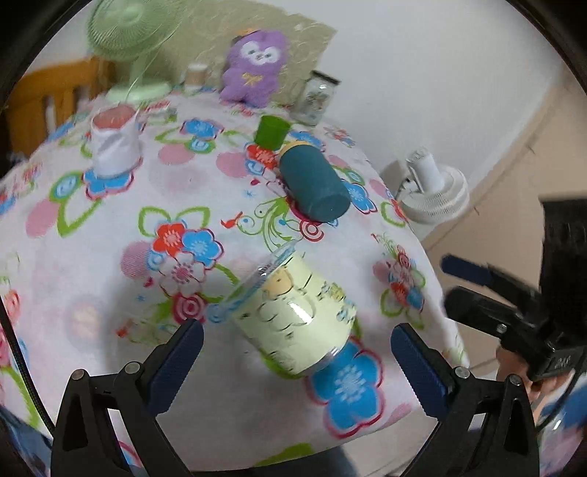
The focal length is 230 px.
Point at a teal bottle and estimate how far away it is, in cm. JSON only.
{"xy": [312, 185], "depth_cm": 24.4}
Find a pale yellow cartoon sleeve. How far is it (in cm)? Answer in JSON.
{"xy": [294, 312], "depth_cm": 12.3}
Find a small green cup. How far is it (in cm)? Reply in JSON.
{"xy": [271, 132], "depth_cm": 31.8}
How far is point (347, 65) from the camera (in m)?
0.461
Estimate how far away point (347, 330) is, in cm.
13.2
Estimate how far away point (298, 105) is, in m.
0.453
